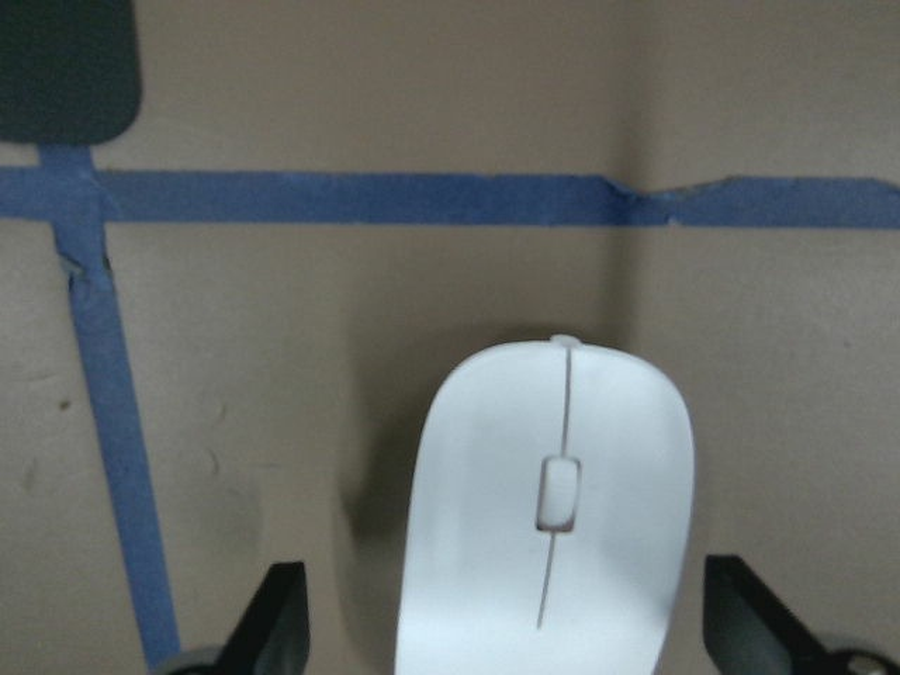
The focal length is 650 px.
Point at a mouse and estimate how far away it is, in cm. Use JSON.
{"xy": [549, 526], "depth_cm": 13.1}
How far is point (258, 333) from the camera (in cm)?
13.7
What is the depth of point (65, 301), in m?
0.134
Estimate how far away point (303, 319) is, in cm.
13.6
